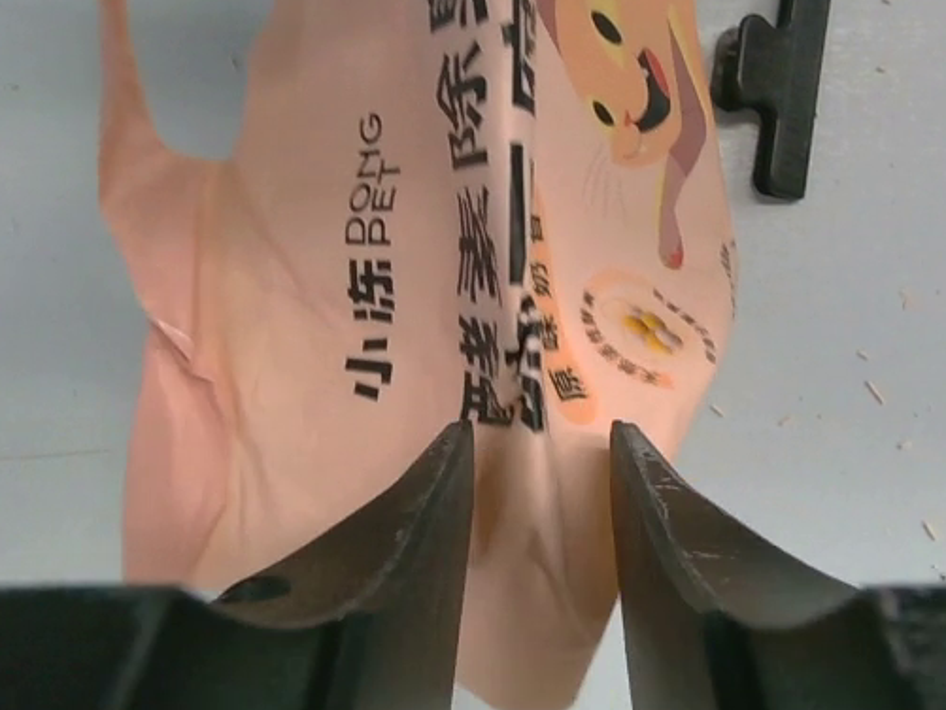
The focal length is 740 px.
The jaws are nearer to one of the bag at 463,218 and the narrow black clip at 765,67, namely the bag.
